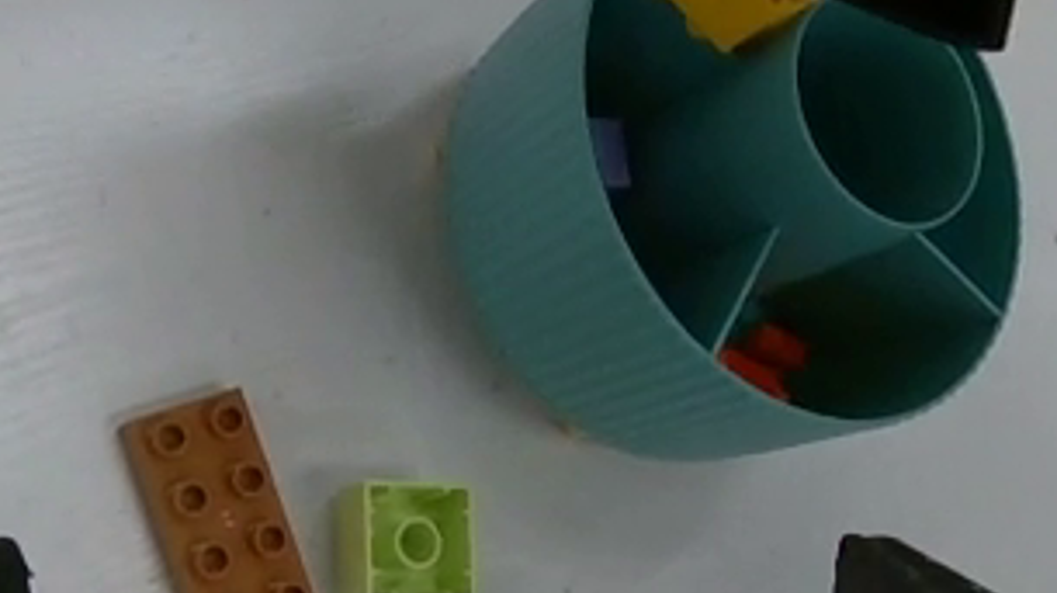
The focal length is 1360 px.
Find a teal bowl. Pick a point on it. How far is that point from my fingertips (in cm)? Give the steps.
Where the fingertips would meet: at (421, 566), depth ≈ 14.9 cm
Teal bowl: at (608, 296), depth ≈ 32.2 cm
Forward = object depth - fingertip depth = 32.2 - 14.9 = 17.3 cm
Right of the fingertips ≈ 3.8 cm
Down from the fingertips ≈ -4.5 cm
Total distance = √(forward² + right² + down²) = √(17.3² + 3.8² + (-4.5)²) = 18.3 cm
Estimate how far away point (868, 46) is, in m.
0.35
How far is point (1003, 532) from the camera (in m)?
0.49
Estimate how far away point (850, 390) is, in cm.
38.9
